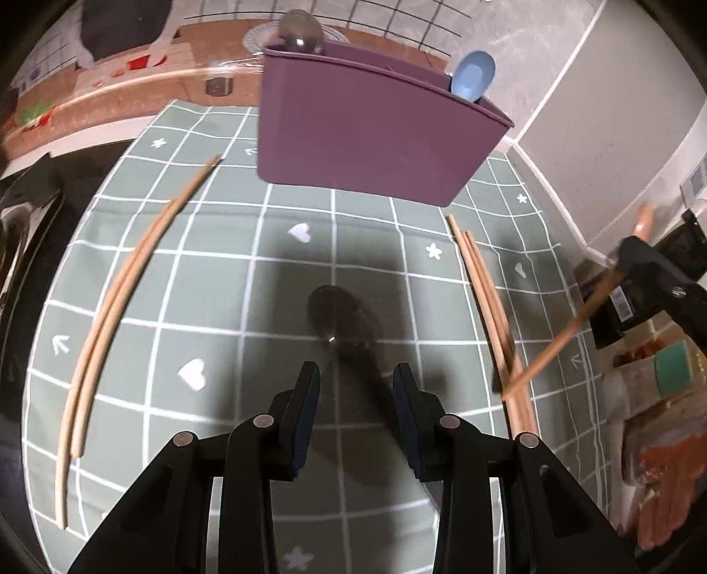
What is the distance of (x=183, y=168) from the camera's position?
0.175 metres

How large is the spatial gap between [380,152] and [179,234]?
0.150 meters

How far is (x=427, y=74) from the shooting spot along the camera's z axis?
0.173 meters

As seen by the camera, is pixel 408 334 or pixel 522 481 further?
pixel 408 334

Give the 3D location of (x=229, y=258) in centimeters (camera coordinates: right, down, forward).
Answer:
(-7.5, -2.4, 15.0)

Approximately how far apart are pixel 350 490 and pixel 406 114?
22.1 centimetres

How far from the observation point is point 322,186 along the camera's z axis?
0.201m

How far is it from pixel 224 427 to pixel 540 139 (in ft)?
1.435

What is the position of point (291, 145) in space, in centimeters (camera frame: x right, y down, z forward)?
(-4.4, -10.5, 16.3)

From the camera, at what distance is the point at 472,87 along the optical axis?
171 mm

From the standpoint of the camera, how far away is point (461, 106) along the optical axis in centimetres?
14.0

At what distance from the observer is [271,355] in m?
0.132

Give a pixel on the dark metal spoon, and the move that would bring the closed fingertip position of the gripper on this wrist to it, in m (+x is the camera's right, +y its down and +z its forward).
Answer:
(340, 318), offset (-0.008, -0.023, 0.022)

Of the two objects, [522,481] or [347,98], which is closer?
[522,481]

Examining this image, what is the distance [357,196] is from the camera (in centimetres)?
20.7

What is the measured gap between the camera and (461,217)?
0.237 meters

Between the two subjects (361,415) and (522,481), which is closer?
(522,481)

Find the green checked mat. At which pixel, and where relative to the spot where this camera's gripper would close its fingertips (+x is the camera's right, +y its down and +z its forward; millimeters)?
(248,274), offset (-62, -49, 19)

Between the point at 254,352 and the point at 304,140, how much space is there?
0.139m
